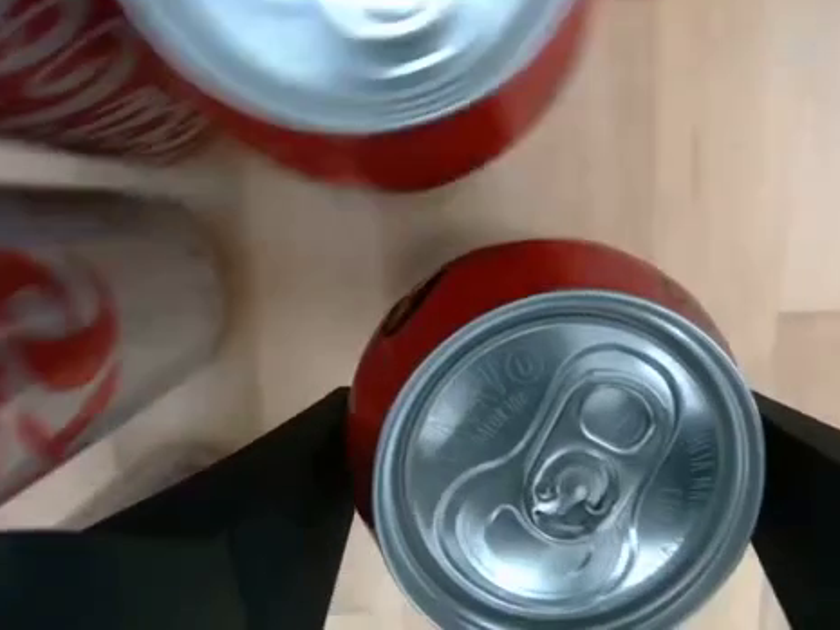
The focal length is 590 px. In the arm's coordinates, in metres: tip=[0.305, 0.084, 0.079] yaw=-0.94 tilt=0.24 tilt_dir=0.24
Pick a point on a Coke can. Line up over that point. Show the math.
Coke can: at (380, 80)
Going straight down, the gripper lands at: (550, 408)
Error right in the picture ≈ -0.027 m
Error up in the picture ≈ 0.051 m
Picture right, in the arm's axes = (cos(yaw), sin(yaw)) = (cos(-0.94), sin(-0.94)) = (0.590, -0.808)
Picture up, in the arm's axes = (-sin(yaw), cos(yaw)) = (0.808, 0.590)
Move = error right × picture right + error up × picture up = -0.027 × (0.590, -0.808) + 0.051 × (0.808, 0.590) = (0.025, 0.052) m
Goal = tip + move = (0.305, 0.084) + (0.025, 0.052) = (0.330, 0.136) m
Distance to move = √(0.025² + 0.052²) = 0.058 m
Lined up before moving (within 0.02 m)? 0.058 ≥ 0.02, so no
